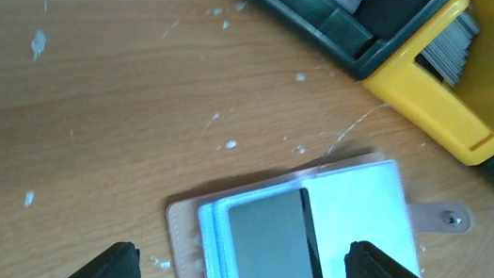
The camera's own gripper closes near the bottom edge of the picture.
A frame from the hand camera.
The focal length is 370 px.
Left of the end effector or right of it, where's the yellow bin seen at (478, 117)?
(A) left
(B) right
(B)

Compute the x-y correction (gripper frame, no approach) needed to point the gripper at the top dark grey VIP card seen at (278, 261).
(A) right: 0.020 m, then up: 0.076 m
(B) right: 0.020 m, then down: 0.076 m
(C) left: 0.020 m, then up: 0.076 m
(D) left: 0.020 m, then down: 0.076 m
(B)

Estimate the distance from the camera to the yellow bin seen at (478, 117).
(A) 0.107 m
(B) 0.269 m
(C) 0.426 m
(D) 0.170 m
(B)

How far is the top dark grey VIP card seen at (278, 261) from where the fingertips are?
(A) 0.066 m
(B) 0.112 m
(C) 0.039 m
(B)

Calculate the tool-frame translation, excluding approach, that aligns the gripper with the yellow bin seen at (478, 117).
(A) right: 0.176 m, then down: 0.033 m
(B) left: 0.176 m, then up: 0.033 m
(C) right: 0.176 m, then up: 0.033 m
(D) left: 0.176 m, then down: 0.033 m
(A)

